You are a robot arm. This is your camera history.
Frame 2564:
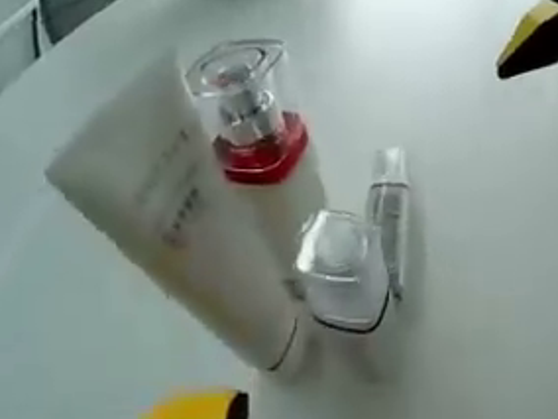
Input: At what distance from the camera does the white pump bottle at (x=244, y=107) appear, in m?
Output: Close to 0.158 m.
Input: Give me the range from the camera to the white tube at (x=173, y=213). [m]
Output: About 0.134 m.
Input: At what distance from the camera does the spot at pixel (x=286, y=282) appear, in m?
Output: Approximately 0.215 m.
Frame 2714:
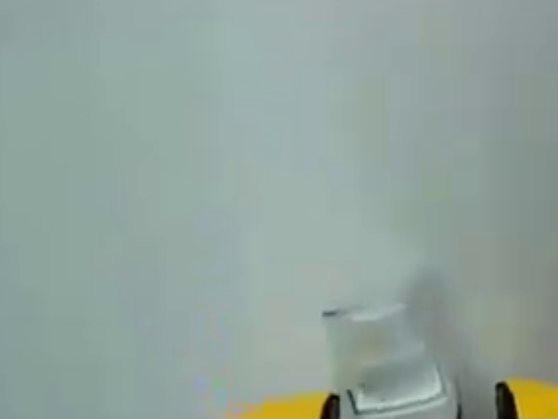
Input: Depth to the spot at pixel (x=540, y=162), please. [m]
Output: That's 0.104 m.
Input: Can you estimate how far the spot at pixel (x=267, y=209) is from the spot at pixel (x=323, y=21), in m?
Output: approx 0.065 m
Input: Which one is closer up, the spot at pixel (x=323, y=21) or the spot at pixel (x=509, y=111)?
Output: The spot at pixel (x=509, y=111), I think.
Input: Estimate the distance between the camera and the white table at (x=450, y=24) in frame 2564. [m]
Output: 0.481 m or so.
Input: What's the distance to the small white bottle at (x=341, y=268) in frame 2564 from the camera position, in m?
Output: Roughly 0.134 m from the viewpoint.
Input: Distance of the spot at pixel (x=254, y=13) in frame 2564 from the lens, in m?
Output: Roughly 0.666 m from the viewpoint.
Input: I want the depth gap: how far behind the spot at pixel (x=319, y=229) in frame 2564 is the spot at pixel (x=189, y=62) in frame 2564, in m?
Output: Around 0.438 m, I think.
